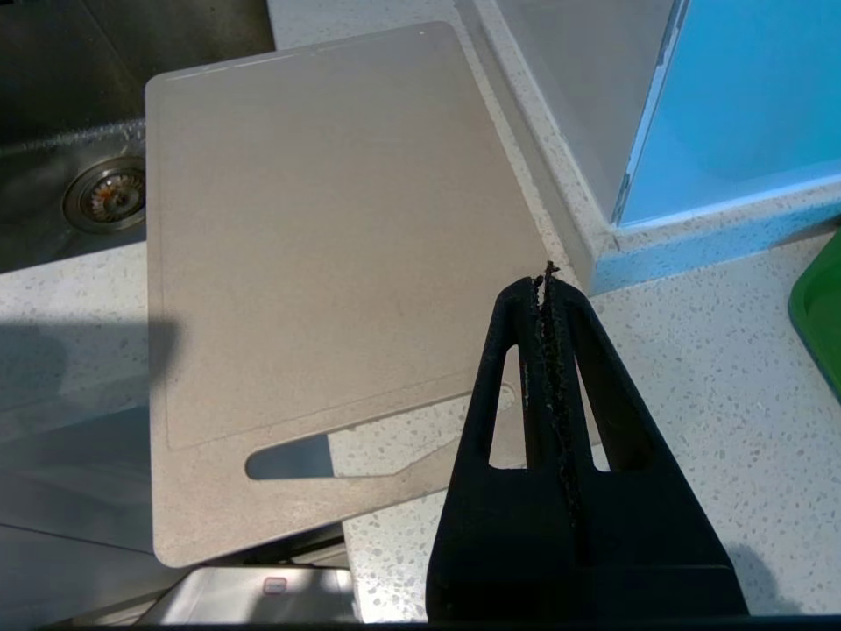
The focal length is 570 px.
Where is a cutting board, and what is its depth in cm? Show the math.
Position in the image: (346, 235)
Edges: (156, 323), (543, 248)
Apparent size = √((543 − 156)² + (323 − 248)²) = 394 px
Physical size ≈ 24.4 cm
Distance = focal length × physical size / apparent size = 570 × 24.4 / 394 = 35.3 cm
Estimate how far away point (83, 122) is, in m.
0.69
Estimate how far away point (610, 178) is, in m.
0.30
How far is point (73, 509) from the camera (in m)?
0.50
